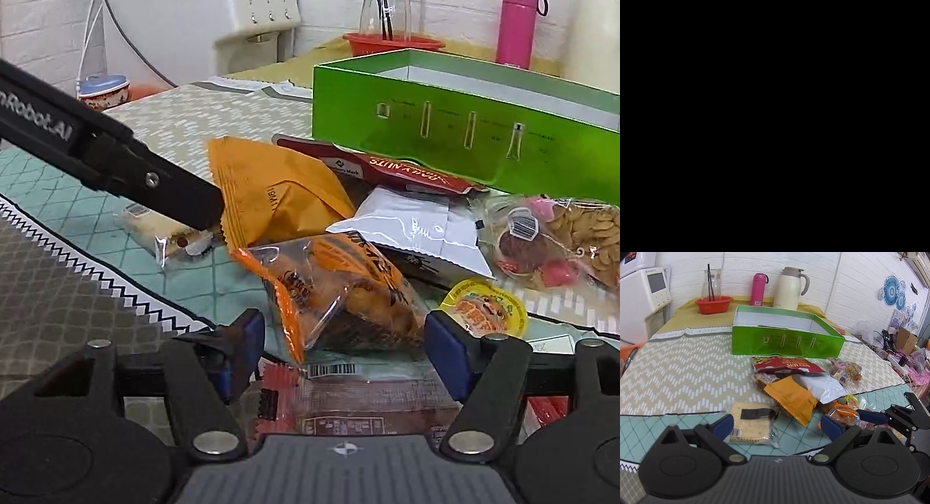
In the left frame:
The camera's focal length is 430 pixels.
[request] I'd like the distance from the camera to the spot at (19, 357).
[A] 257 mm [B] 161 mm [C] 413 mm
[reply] B
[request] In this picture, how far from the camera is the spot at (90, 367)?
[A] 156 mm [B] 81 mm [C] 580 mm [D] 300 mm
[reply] B
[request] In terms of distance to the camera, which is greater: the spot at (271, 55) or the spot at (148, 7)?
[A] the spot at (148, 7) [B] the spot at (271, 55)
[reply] B
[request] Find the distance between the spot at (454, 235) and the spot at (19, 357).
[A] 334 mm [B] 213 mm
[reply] B
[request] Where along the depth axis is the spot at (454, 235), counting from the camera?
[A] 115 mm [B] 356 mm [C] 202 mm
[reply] C
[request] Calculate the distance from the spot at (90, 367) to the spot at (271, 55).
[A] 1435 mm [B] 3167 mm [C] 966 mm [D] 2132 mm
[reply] C
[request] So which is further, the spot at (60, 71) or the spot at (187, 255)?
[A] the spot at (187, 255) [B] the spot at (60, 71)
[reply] B
